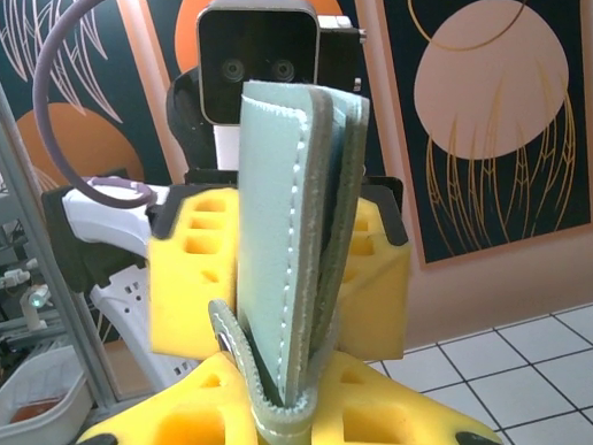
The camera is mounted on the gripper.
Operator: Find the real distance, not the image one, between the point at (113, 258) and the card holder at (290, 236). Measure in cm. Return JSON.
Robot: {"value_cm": 48.1}
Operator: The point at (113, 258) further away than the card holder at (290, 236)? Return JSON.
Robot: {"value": true}
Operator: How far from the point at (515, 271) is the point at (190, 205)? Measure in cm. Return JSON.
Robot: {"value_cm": 83.5}
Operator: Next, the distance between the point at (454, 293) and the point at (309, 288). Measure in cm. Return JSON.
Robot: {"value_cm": 84.5}
